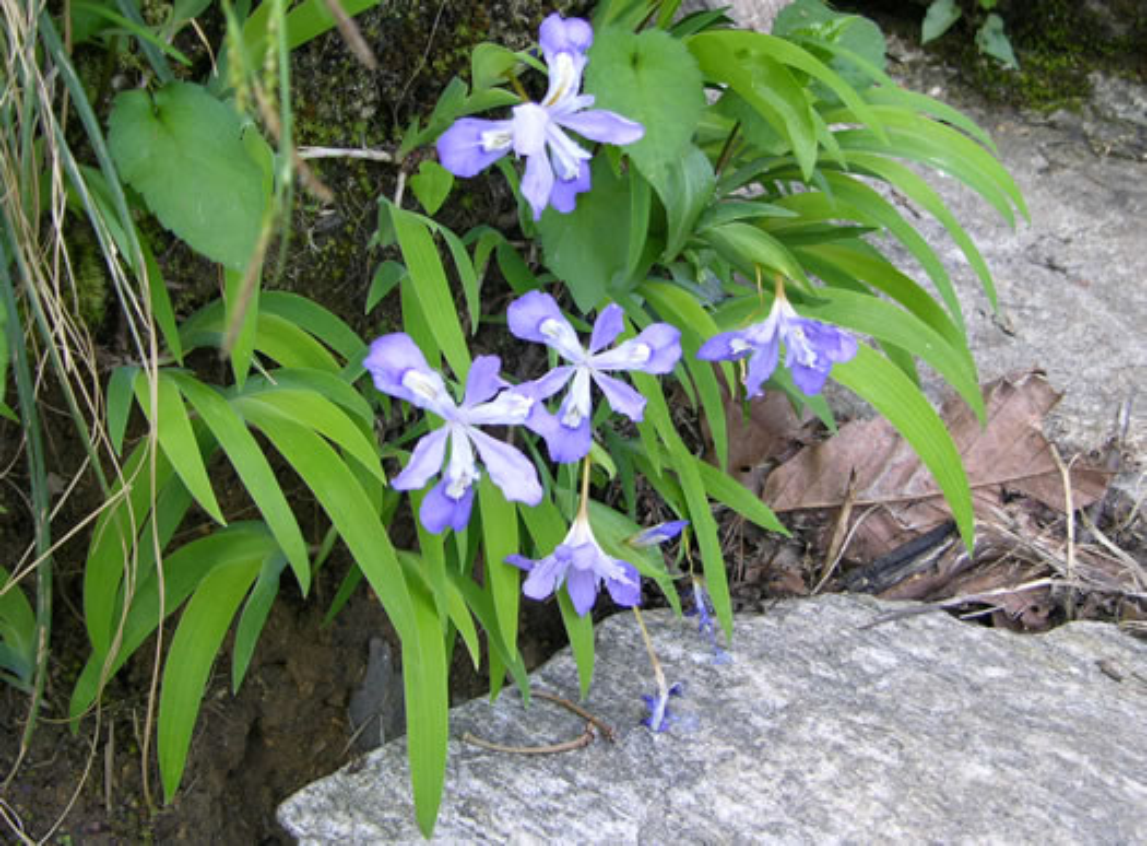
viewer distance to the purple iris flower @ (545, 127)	42.1 cm.
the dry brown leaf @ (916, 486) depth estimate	56.6 cm.
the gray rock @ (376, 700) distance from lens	53.2 cm.
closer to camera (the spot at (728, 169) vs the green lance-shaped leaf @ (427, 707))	The green lance-shaped leaf @ (427, 707).
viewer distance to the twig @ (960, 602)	53.5 cm.
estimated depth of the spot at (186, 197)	41.9 cm.
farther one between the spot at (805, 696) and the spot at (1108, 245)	The spot at (1108, 245).
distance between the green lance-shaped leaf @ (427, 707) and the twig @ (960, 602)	17.7 cm.
